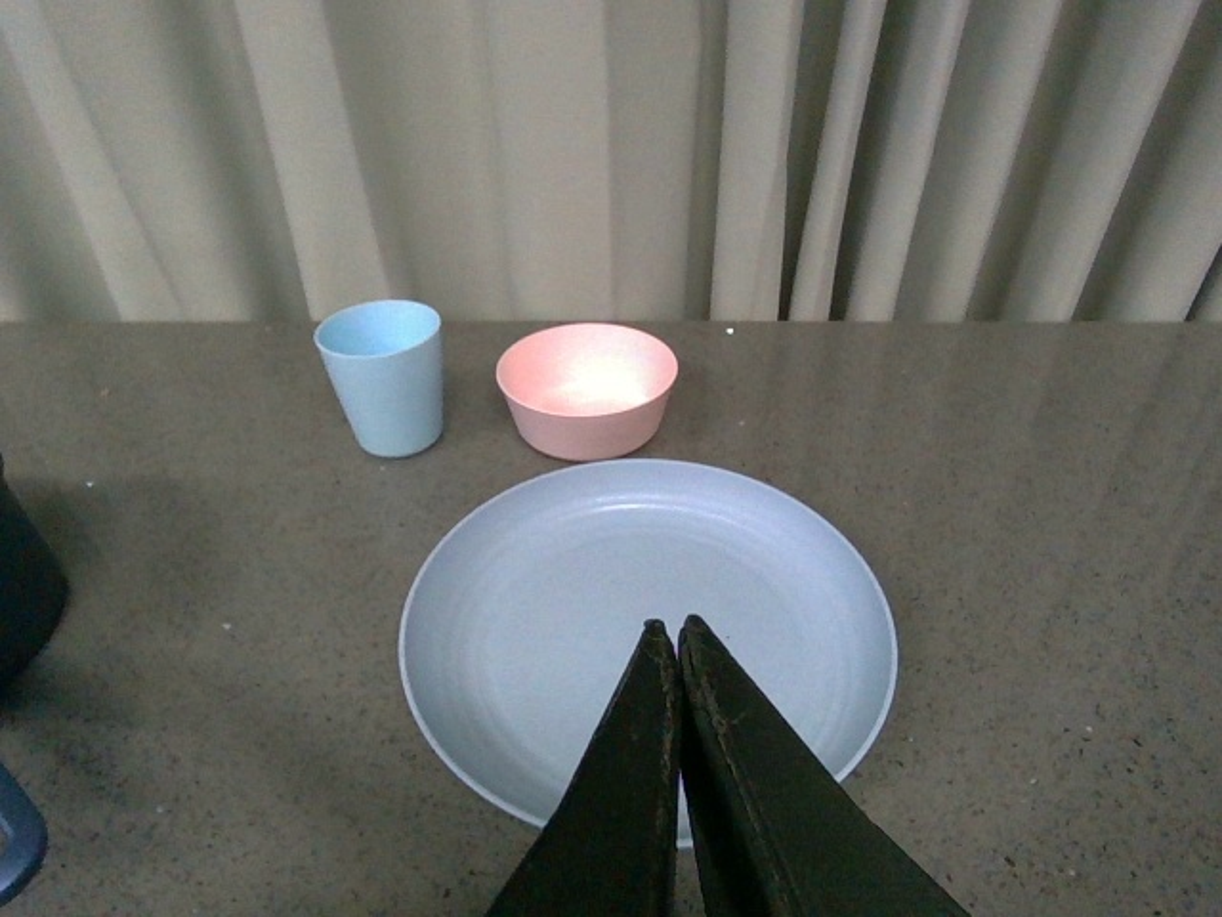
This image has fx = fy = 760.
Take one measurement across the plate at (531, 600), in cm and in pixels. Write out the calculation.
Physical size ≈ 21.8 cm
Opposite edges: (400, 669), (882, 596)
Apparent size = sqrt((882 - 400)^2 + (669 - 596)^2) = 487 px
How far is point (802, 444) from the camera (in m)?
0.501
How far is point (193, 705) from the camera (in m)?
0.341
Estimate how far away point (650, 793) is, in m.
0.068
